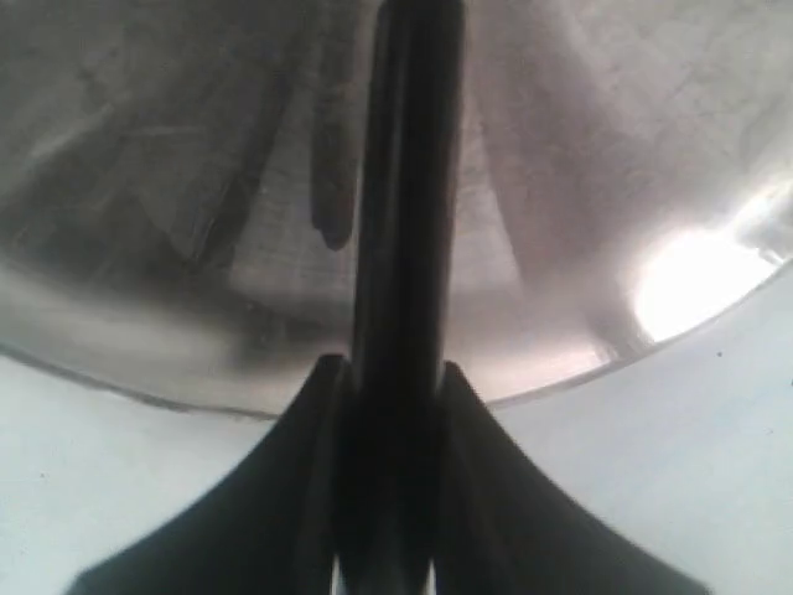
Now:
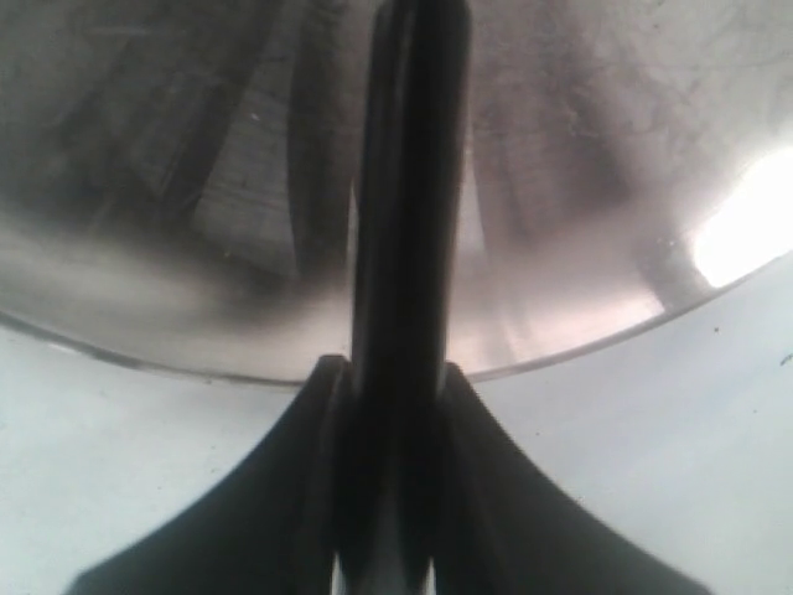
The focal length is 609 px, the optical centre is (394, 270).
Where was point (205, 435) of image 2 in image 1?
hidden
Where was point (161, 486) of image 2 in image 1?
hidden
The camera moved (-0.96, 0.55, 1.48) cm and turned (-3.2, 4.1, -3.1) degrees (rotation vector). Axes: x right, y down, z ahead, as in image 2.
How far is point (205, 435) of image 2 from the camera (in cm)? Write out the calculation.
Same point in image 1: hidden, so can't triangulate
Depth ≈ 14.2 cm
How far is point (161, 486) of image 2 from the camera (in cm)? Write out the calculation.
Same point in image 1: hidden, so can't triangulate
Depth ≈ 14.5 cm
